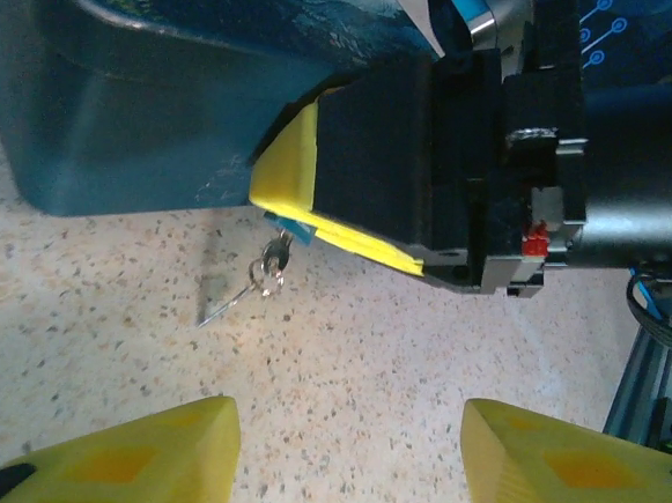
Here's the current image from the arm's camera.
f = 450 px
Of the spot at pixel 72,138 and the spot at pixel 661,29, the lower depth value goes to the spot at pixel 72,138.
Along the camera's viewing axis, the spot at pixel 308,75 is 13 centimeters out.
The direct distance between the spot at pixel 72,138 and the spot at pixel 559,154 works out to 12 centimeters.
